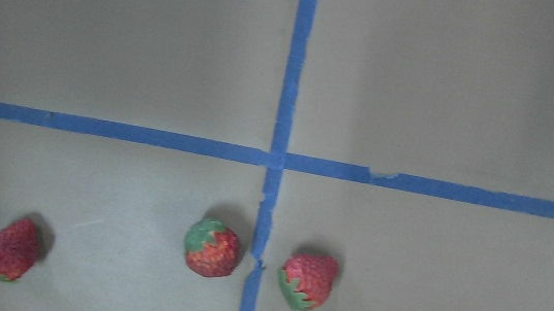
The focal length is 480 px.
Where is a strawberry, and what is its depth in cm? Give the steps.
Position in the image: (307, 275)
Edges: (308, 254), (308, 309)
Apparent size = 309 - 254 = 55 px
True size ≈ 3.0 cm
Distance = focal length · true size / apparent size = 480 · 3.0 / 55 = 26.2 cm
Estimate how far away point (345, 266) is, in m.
0.288
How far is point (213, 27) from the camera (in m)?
0.265
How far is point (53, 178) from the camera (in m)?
0.290
